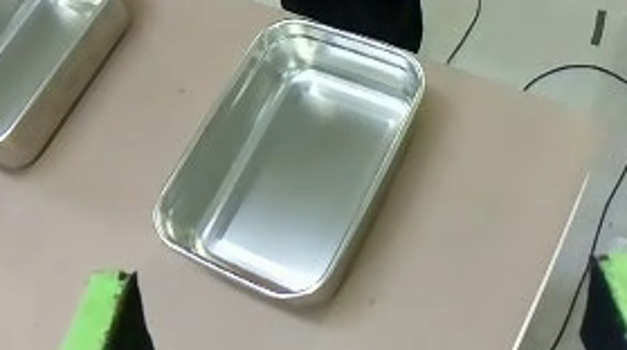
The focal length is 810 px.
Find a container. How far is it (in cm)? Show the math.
Pixel: (273, 189)
Opposite edges: (231, 277), (352, 36)
Apparent size = √((352 − 231)² + (277 − 36)²) = 270 px
Actual size ≈ 18.3 cm
Distance = focal length × actual size / apparent size = 810 × 18.3 / 270 = 54.9 cm
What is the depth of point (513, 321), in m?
0.48
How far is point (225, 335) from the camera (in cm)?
51.2
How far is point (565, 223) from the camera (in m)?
0.51
